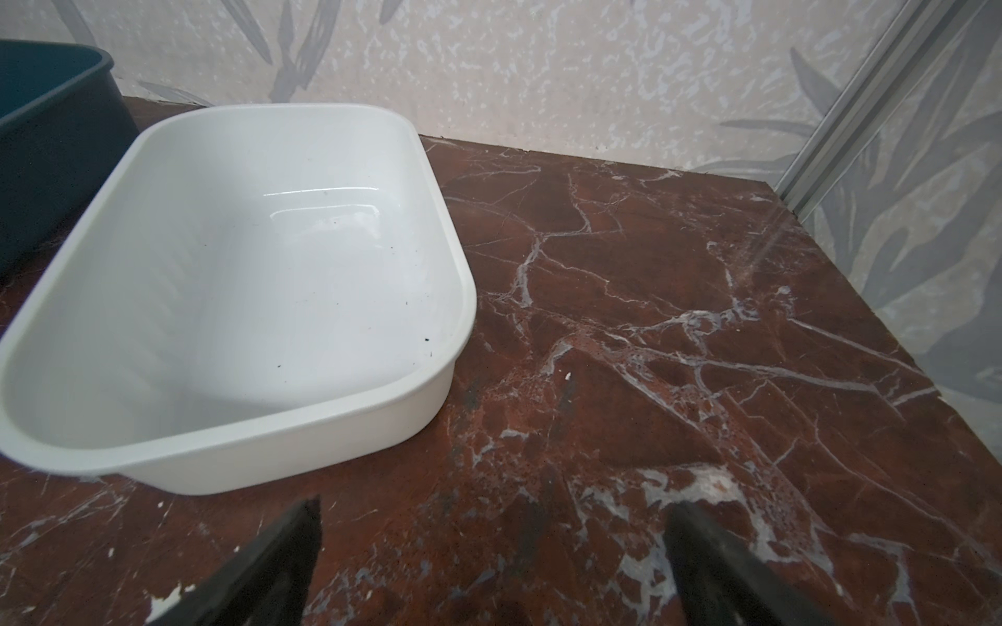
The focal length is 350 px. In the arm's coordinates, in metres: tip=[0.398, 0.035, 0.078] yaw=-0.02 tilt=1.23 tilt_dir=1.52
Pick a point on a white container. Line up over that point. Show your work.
White container: pixel (235, 340)
Spot straight below the gripper: (469, 573)
Error right in the picture ≈ -0.134 m
Error up in the picture ≈ 0.100 m
Picture right, in the arm's axes = (cos(yaw), sin(yaw)) = (cos(-0.02), sin(-0.02)) = (1.000, -0.020)
Picture up, in the arm's axes = (-sin(yaw), cos(yaw)) = (0.020, 1.000)
Move = error right × picture right + error up × picture up = -0.134 × (1.000, -0.020) + 0.100 × (0.020, 1.000) = (-0.132, 0.103) m
Goal = tip + move = (0.398, 0.035) + (-0.132, 0.103) = (0.266, 0.138) m
Length of the move = √((-0.132)² + 0.103²) = 0.167 m
Lined up to begin with (within 0.02 m)? 0.167 ≥ 0.02, so no
